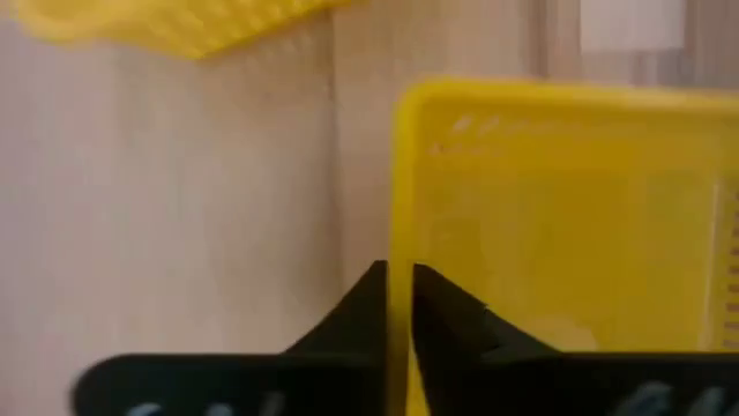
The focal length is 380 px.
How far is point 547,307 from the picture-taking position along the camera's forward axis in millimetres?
139

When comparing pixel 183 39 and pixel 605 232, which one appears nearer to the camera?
pixel 183 39

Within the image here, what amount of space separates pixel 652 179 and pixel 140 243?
18.8 centimetres

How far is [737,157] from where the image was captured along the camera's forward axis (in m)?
0.142

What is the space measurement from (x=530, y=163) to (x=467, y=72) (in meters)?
0.041

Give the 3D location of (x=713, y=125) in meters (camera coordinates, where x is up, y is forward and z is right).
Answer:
(0.032, 0.139, 0.129)

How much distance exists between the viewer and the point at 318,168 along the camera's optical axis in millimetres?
134

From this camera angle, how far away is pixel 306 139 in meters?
0.133

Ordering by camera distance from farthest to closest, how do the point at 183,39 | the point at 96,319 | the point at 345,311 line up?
the point at 96,319
the point at 183,39
the point at 345,311

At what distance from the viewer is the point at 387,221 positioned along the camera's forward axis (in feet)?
0.444

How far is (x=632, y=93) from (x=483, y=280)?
0.303 ft

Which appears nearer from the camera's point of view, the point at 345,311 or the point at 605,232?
the point at 345,311

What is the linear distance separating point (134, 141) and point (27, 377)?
0.294 ft

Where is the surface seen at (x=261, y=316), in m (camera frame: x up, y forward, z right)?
(-0.038, 0.135, -0.039)

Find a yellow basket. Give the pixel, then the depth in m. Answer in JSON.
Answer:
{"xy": [554, 232], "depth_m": 0.137}

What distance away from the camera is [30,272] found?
5.03 inches

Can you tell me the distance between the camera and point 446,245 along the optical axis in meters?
0.133

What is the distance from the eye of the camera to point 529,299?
0.137 metres
